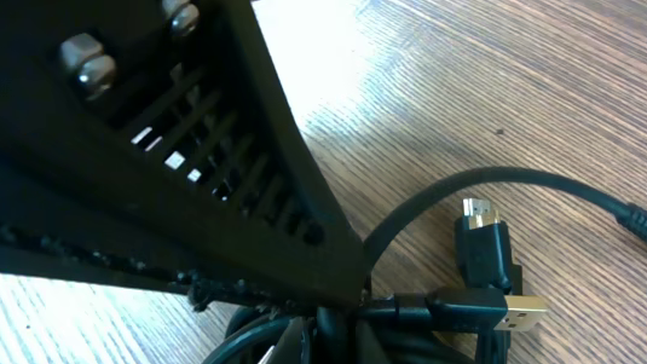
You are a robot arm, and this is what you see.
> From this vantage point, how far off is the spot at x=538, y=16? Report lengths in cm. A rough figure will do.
20 centimeters.
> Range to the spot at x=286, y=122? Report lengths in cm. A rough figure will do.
8 centimeters.
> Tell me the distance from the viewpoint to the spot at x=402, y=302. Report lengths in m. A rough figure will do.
0.12 meters.
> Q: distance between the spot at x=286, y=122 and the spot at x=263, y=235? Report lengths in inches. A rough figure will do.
1 inch.
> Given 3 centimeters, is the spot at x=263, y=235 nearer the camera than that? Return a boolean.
False
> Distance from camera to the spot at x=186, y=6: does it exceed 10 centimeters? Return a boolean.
False
